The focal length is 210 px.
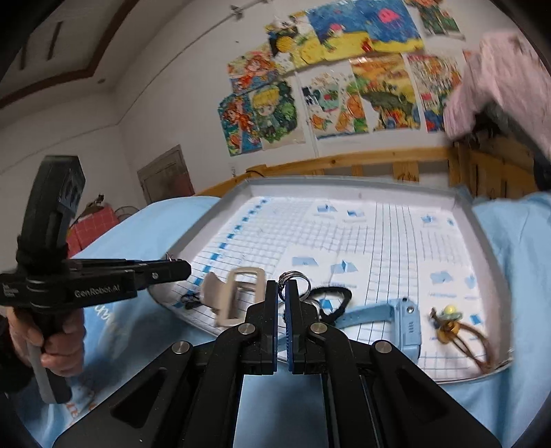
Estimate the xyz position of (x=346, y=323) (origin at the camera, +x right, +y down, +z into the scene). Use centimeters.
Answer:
(5.1, 6.7, 14.1)

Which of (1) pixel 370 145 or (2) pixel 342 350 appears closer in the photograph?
(2) pixel 342 350

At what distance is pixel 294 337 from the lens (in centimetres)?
7.5

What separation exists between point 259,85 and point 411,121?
2.508ft

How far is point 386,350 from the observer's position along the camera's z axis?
6.3 centimetres

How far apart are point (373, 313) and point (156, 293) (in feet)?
0.688

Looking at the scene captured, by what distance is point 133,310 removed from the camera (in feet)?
0.688

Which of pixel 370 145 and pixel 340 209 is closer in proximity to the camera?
pixel 340 209

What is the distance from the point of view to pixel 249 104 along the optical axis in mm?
998

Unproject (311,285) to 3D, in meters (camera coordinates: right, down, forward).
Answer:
(0.032, 0.047, 0.188)

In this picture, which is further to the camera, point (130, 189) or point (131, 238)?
point (130, 189)

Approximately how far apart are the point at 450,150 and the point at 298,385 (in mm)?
970

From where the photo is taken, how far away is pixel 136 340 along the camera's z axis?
17.6 cm

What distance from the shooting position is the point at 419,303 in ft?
0.464

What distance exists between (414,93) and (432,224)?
2.642ft

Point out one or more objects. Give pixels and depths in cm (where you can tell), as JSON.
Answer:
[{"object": "smaller silver ring", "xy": [297, 275]}, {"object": "black hair tie", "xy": [335, 296]}, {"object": "light blue strap", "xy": [389, 315], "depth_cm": 13.2}, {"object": "cord", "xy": [449, 324]}]

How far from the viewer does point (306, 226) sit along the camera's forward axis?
0.855 ft

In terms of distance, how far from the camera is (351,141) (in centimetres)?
86.2
